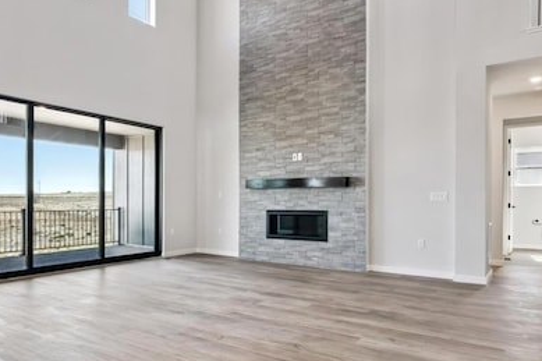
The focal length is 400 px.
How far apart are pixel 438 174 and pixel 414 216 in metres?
0.65

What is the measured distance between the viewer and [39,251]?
609cm

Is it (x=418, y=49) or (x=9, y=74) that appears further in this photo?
(x=418, y=49)

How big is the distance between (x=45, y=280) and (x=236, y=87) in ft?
15.1

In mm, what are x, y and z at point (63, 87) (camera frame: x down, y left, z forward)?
(-1316, 2957, 5510)

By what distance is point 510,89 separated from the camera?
6.44 meters

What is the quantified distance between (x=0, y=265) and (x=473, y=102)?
22.0ft

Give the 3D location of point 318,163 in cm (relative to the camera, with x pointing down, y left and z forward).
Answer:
(-25, -73, 637)

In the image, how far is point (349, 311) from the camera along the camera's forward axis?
12.0 feet

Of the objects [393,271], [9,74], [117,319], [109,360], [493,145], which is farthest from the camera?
[493,145]

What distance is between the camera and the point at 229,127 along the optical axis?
7.53m

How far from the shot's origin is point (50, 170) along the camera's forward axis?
5497mm

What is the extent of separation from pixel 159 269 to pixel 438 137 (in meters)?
4.33

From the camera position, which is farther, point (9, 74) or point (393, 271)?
point (393, 271)

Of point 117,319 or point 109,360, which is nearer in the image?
point 109,360

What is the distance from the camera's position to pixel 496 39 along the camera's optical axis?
5.16 meters

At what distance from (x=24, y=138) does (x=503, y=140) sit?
7.53 metres

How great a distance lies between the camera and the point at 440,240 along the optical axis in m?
5.52

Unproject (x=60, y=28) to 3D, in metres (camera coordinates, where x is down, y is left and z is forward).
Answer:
(-2.13, 2.98, 5.52)

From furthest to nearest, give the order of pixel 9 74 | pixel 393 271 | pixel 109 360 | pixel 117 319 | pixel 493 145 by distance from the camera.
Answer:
pixel 493 145, pixel 393 271, pixel 9 74, pixel 117 319, pixel 109 360

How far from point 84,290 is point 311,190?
3629 mm

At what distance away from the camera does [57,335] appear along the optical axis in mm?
2805

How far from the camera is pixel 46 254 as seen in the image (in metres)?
6.33
